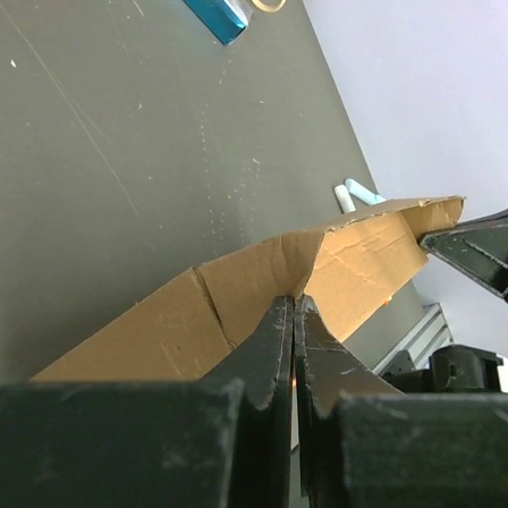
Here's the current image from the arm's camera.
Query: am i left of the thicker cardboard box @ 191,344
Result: no
